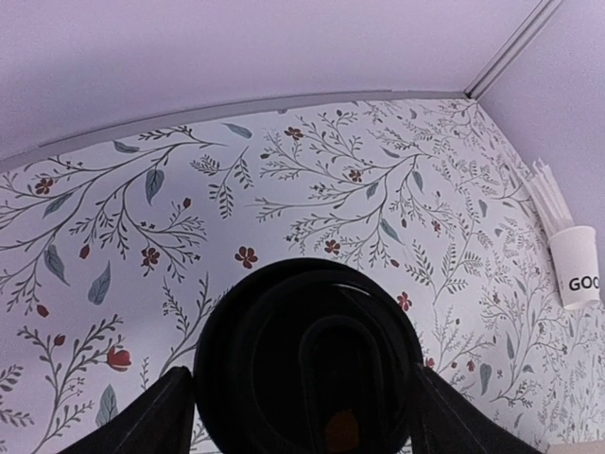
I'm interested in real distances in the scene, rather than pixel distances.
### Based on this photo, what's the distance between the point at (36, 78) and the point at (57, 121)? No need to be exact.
5 cm.

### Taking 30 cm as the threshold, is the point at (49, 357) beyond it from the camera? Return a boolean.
False

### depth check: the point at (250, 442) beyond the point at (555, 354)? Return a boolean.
False

